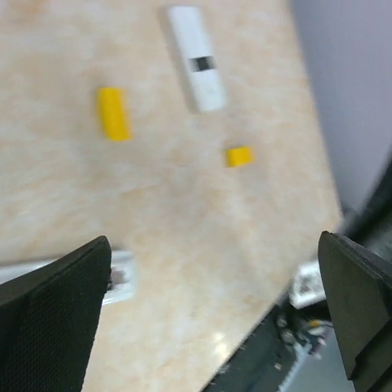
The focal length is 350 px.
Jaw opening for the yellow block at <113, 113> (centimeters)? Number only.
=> 2.6
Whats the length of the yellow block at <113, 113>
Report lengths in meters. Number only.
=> 0.054
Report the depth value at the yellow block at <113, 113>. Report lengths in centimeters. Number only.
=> 35.3
